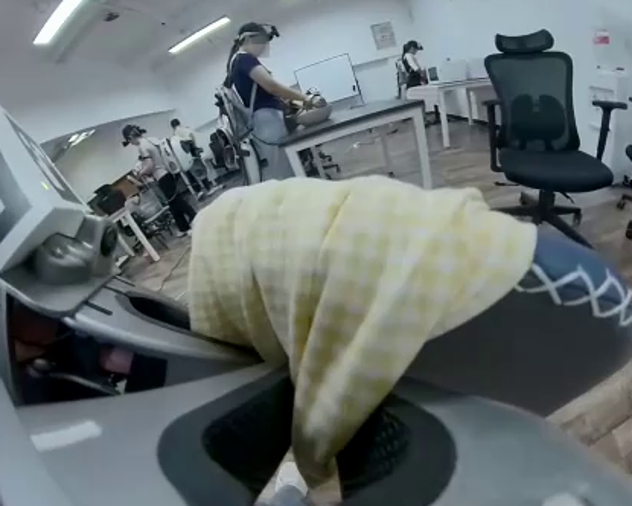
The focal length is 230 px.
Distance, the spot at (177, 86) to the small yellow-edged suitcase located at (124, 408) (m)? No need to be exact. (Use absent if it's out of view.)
absent

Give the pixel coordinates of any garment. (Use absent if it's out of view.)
(351, 269)

